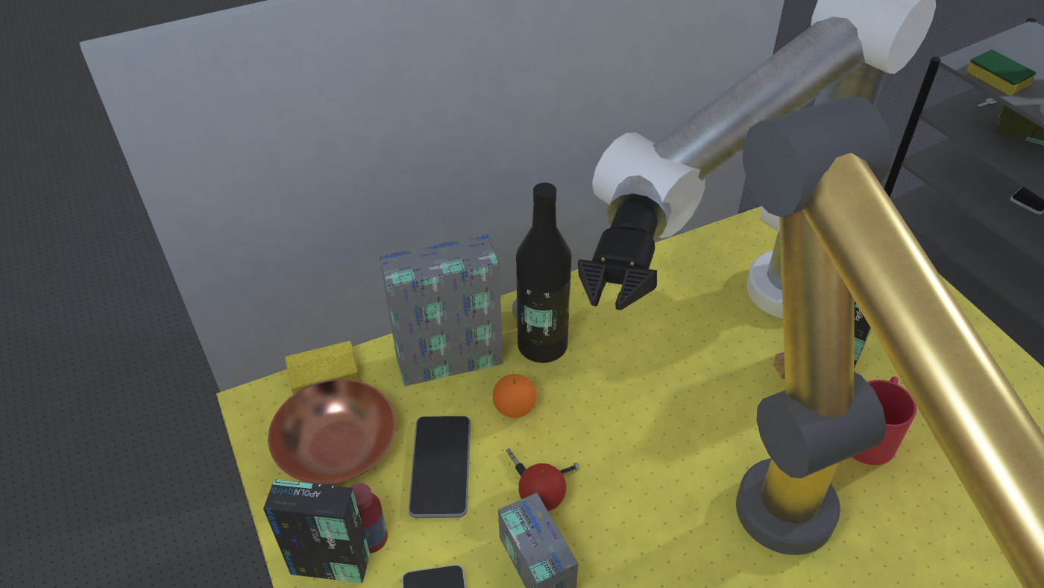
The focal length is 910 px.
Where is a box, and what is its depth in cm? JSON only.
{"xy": [444, 308], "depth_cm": 122.5}
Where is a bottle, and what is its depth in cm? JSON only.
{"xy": [543, 283], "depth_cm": 122.5}
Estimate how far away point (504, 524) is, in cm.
109.4
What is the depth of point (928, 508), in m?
1.175
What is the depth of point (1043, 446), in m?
0.706
